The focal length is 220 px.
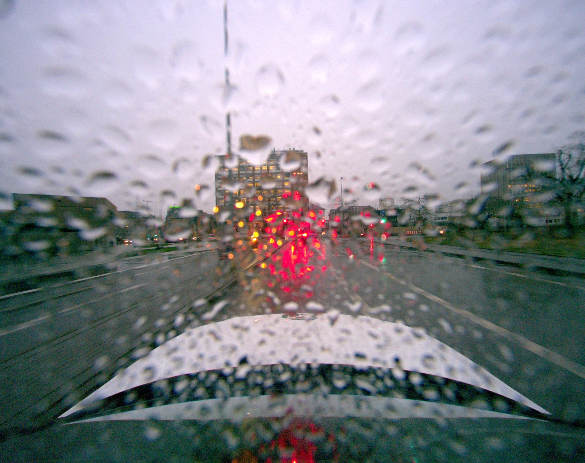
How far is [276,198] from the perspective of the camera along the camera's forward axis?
34787mm

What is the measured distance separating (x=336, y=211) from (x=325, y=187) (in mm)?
5395

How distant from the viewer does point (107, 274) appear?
9012mm

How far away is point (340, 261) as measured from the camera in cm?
3400

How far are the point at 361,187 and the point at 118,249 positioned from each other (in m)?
24.4

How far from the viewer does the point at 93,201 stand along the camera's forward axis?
3261 centimetres

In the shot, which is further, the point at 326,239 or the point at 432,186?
the point at 326,239

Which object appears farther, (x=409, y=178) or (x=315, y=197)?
(x=315, y=197)

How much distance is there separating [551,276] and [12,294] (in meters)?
16.3

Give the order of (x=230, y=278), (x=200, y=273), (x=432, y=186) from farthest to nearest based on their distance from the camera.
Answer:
1. (x=432, y=186)
2. (x=200, y=273)
3. (x=230, y=278)

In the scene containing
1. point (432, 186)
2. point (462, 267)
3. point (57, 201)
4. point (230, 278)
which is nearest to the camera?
point (230, 278)

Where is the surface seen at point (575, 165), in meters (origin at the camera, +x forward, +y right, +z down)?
(22.66, 28.84, -6.56)

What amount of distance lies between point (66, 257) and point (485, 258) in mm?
28021

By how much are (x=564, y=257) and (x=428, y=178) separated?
55.1ft

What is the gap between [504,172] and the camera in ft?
88.8

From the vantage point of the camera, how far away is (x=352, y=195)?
90.6ft

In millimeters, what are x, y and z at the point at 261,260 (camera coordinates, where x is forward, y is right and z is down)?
(10616, -1683, 1432)

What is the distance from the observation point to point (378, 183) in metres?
26.6

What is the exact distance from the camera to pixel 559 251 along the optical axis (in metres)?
11.1

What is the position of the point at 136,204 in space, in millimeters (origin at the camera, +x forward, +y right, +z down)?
(19344, -14181, -2201)

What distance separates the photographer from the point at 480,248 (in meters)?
14.5

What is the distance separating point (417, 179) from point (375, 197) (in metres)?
4.88

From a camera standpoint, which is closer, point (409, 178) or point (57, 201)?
point (409, 178)
